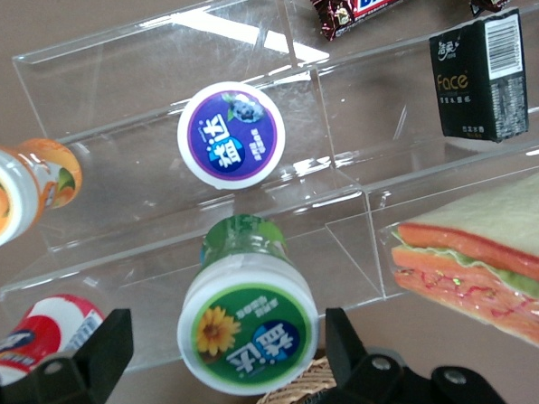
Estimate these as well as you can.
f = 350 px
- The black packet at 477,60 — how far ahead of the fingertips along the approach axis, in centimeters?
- around 6.9 centimeters
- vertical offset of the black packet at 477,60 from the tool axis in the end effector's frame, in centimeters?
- 12.6 centimeters up
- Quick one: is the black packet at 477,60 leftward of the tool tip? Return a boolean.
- false
